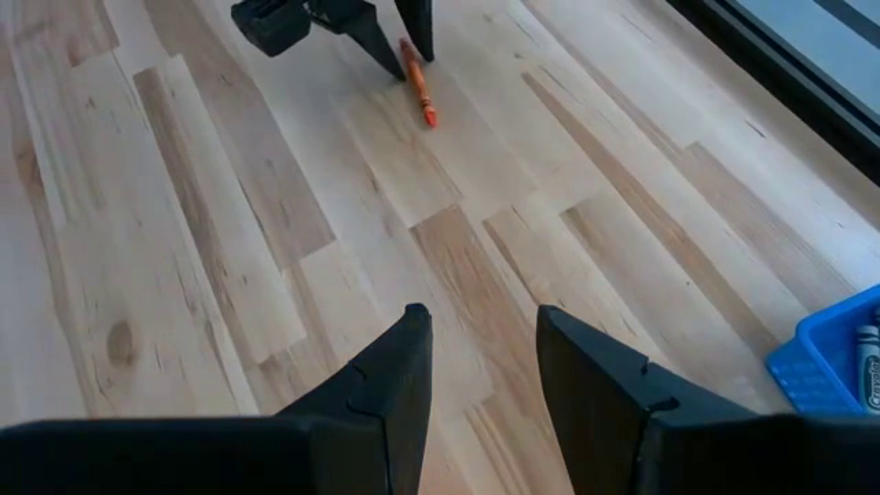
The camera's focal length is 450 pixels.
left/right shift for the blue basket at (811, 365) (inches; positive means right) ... +6.3
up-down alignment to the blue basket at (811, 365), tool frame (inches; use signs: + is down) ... +2.7
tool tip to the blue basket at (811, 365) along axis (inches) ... 3.1
